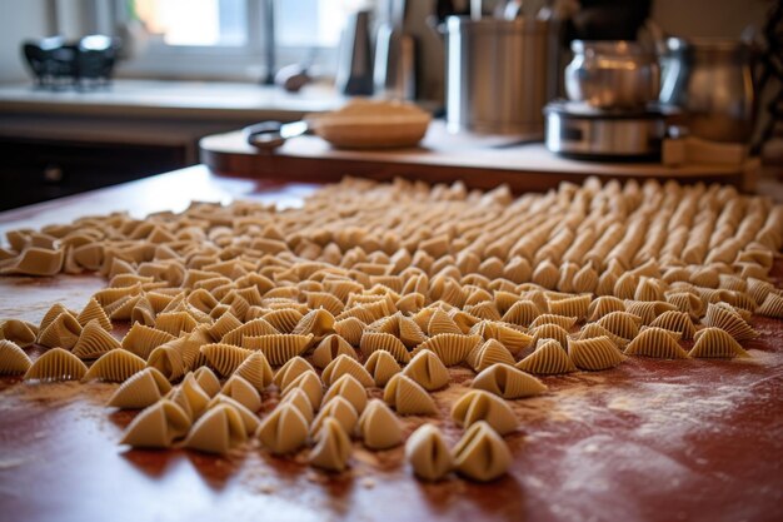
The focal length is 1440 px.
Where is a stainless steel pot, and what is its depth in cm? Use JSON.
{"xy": [500, 74], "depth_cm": 207.5}
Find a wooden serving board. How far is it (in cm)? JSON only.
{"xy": [450, 163], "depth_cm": 178.6}
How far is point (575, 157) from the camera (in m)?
1.810
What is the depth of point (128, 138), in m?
2.254
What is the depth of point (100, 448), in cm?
107.2
